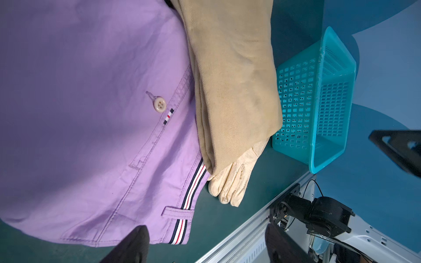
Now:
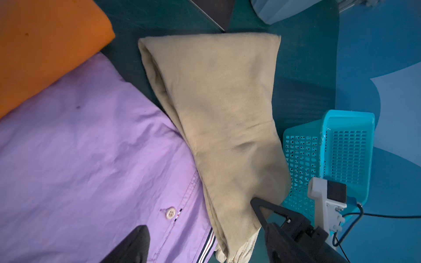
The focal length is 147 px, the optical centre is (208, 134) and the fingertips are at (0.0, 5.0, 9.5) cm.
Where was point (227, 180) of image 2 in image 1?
[225, 81]
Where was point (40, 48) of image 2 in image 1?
out of view
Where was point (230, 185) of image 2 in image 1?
[227, 88]
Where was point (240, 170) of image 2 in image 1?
[238, 81]
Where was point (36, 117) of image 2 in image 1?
out of view
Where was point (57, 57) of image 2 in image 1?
out of view
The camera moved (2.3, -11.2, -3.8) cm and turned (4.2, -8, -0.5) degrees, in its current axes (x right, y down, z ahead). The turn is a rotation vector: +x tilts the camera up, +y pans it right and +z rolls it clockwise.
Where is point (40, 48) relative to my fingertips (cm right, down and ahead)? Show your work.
Same point in image 1: out of view, so can't triangulate
Estimated depth ~ 12.9 cm
Right of the camera ~ -14.7 cm
Down from the camera ~ -7.2 cm
Offset = (right, down, depth) - fingertips = (-14.7, -7.2, 12.9) - (0.0, 5.0, 9.5) = (-14.7, -12.2, 3.4) cm
Between the fingers? no
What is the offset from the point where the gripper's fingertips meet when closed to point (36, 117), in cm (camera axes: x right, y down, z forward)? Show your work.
Same point in image 1: out of view, so can't triangulate
Estimated depth ~ 14.1 cm
Right of the camera = (x - centre x) * depth / focal length = (36 - 208) * 14.1 / 147 = -16.5 cm
Down from the camera = (y - centre y) * depth / focal length = (117 - 134) * 14.1 / 147 = -1.6 cm
Offset = (right, down, depth) - fingertips = (-16.5, -1.6, 14.1) - (0.0, 5.0, 9.5) = (-16.5, -6.6, 4.6) cm
Between the fingers? no
